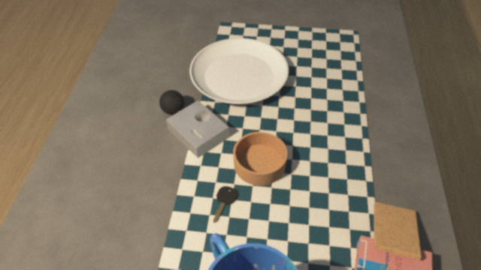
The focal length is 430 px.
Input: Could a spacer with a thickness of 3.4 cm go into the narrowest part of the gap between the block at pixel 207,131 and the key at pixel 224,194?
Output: Yep.
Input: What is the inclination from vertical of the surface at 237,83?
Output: 90°.
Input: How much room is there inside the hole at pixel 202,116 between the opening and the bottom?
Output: 1.6 cm.
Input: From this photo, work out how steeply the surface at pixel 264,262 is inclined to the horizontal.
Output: 90°.
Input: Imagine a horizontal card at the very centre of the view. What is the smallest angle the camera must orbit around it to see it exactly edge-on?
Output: 50°.
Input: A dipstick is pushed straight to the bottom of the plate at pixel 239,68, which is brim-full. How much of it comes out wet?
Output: 1.7 cm.
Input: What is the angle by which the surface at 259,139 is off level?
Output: 89°.
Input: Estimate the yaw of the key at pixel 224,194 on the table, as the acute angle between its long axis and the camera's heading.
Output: 22°.
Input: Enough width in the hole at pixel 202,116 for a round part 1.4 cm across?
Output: Yep.
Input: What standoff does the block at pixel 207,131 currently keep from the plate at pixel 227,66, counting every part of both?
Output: 1.7 cm.
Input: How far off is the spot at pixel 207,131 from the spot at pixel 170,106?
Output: 7.7 cm.
